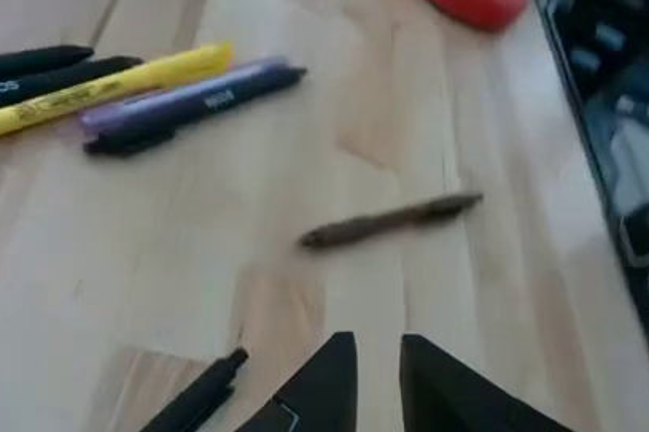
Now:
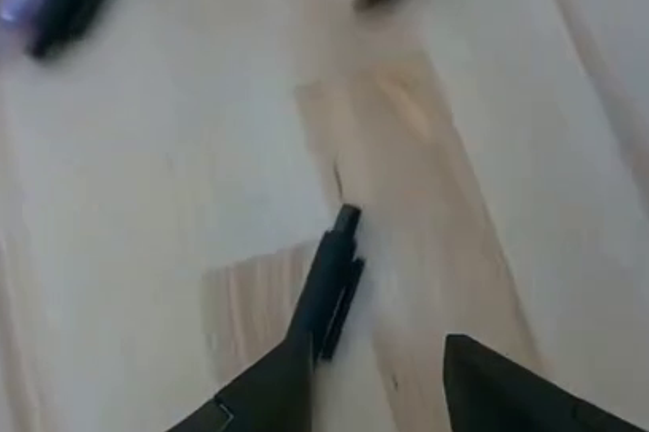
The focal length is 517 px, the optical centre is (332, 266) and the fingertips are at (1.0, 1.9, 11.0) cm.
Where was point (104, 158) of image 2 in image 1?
[92, 235]
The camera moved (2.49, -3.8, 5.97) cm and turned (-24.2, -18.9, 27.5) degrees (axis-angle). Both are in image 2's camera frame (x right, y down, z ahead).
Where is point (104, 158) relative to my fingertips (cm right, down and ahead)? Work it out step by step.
In image 1: (92, 235)
Lens distortion: small
With the camera's turn undone = (92, 235) rotated by (24.2, 18.9, -27.5) degrees = (224, 96)
Parallax in x = 224 - 104 = 120 px
Pixels from centre = 224 - 332 = -108 px
Depth = (focal length × move right - pixels from centre × move ahead) / parallax = (517 × 2.49 - (-108) × 5.97) / 120 = (1287.33 - (-644.76)) / 120 = 1932.09 / 120 = 16.1 cm
Right of the camera = (x - centre x) × depth / focal length = (104 - 332) × 16.1 / 517 = -7.1 cm
Down from the camera = (y - centre y) × depth / focal length = (158 - 266) × 16.1 / 517 = -3.4 cm
From the fingertips = (right, down, depth) - fingertips = (-7.1, -3.4, 16.1) - (1.0, 1.9, 11.0) = (-8.1, -5.3, 5.1) cm
If I closed now, would that point be between the fingertips? no
